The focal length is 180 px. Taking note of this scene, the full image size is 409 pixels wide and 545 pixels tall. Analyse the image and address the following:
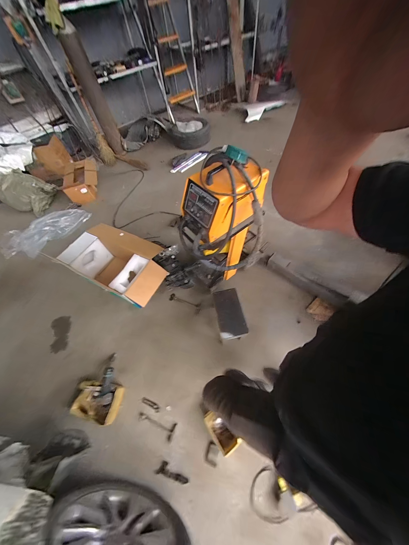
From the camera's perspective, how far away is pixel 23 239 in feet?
6.282

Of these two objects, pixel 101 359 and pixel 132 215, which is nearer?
pixel 101 359

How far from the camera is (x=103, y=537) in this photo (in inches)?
27.37

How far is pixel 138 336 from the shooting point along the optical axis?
1431mm

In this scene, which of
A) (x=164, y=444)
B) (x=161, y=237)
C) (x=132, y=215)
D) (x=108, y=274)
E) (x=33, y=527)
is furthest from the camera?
(x=132, y=215)

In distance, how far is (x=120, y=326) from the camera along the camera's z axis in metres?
1.524

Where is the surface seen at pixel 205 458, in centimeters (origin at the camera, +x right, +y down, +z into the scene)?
(0.7, 106.0, 102.3)

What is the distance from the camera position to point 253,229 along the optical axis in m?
1.366

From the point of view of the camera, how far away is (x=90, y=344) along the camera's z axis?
1500 millimetres

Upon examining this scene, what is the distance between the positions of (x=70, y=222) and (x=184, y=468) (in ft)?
8.335

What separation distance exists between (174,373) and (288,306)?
101.6 cm

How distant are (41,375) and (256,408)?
163.5 centimetres

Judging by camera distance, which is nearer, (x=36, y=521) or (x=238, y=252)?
(x=36, y=521)

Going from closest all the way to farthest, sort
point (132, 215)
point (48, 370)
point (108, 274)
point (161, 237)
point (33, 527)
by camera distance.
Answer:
point (33, 527) < point (48, 370) < point (108, 274) < point (161, 237) < point (132, 215)

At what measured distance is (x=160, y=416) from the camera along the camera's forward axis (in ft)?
3.746

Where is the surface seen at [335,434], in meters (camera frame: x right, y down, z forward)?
(0.306, 0.380, 0.419)

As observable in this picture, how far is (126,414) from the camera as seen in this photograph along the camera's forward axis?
1128 millimetres

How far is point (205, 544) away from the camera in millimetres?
853

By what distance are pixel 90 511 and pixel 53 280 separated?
164.3 cm

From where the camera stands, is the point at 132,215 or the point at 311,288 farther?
the point at 132,215

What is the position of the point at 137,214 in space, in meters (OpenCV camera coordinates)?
(-0.914, -0.784, 2.440)

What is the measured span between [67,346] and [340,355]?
6.103ft

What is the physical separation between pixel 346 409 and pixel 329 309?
1.028 m
